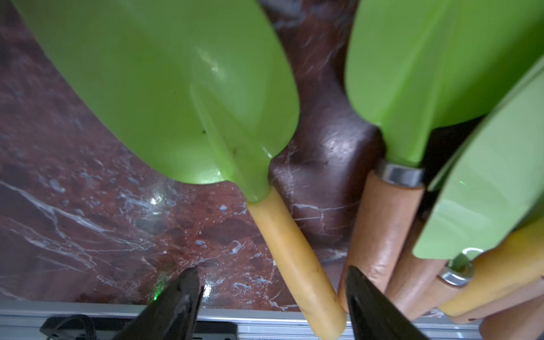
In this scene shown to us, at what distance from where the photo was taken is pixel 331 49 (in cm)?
6.9

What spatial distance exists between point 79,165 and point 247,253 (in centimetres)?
10.9

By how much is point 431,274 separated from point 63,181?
0.208 meters

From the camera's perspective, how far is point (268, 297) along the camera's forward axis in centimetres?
17.8

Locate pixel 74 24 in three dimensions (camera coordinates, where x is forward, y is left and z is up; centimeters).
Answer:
(6.2, 6.4, 4.4)

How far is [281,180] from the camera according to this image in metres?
0.102

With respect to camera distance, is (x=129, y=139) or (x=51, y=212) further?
(x=51, y=212)

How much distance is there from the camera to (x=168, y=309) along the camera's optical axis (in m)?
0.071

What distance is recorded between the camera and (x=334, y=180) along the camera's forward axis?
0.102 metres

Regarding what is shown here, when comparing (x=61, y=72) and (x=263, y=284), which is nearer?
(x=61, y=72)

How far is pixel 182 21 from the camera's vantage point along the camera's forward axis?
62 mm

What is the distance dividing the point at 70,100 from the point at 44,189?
0.062m

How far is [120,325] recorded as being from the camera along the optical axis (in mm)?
197

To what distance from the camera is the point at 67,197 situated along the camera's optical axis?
108mm

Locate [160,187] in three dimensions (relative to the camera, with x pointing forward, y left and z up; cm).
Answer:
(10.4, 6.0, -1.0)

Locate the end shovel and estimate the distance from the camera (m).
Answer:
[182, 88], 0.074 m

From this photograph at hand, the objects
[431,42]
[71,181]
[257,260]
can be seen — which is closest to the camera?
[431,42]

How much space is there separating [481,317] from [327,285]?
0.140 meters

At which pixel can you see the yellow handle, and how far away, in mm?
[294, 256], 101 mm
